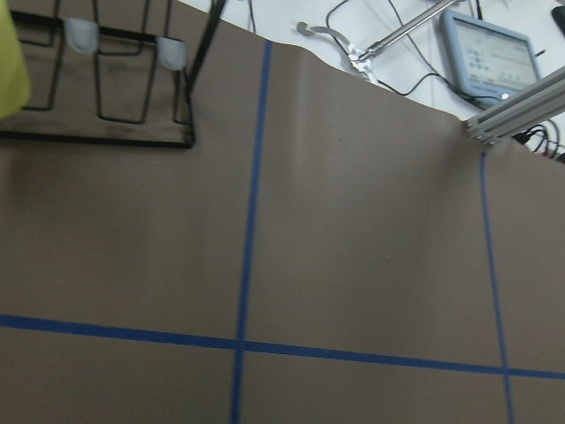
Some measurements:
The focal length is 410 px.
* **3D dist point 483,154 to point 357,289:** 359mm
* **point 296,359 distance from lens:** 457mm
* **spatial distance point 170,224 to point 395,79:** 589mm
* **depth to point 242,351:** 434mm
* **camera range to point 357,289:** 515mm
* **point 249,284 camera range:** 456mm
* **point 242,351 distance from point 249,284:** 70mm
